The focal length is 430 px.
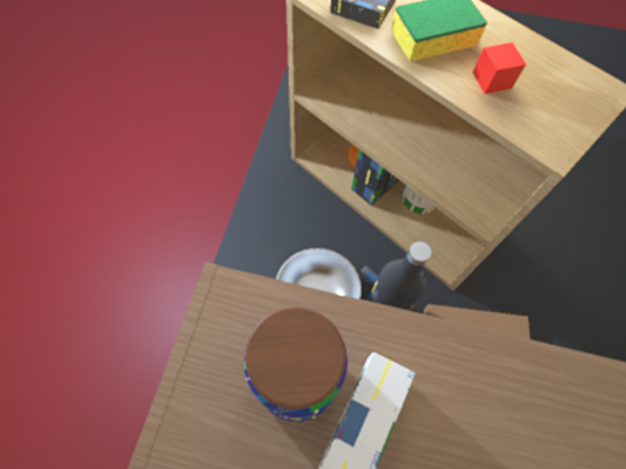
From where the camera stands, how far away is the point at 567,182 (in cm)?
103.5

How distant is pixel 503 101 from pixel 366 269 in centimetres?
42.5

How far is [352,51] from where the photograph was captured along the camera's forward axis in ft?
2.991

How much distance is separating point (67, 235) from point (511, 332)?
5.572ft

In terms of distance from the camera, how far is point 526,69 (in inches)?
24.24

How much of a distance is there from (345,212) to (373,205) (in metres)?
0.063

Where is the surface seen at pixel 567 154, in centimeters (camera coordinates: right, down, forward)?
(31.9, -9.9, 55.0)

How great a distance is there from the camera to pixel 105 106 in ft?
6.833

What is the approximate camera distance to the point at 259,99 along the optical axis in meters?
2.124

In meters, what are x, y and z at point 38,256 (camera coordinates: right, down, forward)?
(-1.117, 0.092, 1.716)

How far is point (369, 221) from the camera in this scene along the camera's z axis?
0.971 metres

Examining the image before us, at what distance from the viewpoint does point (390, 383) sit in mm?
375

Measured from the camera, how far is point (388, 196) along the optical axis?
990 mm

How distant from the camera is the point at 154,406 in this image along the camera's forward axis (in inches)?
15.55

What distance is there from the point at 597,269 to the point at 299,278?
2.104 ft

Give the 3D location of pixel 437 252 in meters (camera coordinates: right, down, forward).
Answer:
(0.267, 0.041, 0.928)
